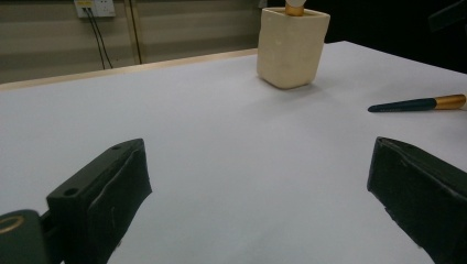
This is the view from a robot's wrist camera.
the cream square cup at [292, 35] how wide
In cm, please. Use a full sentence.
The width across the cream square cup at [292, 35] works out to 9.6 cm.

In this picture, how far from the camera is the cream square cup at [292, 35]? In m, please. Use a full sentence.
The distance between the lens and the cream square cup at [292, 35] is 0.328 m.

